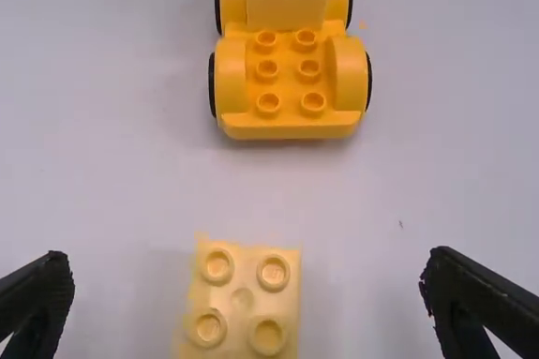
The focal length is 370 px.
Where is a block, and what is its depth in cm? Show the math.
Pixel: (242, 316)
Endpoints: (188, 298), (299, 305)
Span in pixels = sqrt((299 - 188)**2 + (305 - 298)**2) = 111 px
Actual span ~ 3.1 cm
Distance = focal length * actual span / span in pixels = 370 * 3.1 / 111 = 10.3 cm
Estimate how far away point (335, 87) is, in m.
0.131
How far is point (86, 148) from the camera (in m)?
0.151
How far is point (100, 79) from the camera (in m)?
0.170
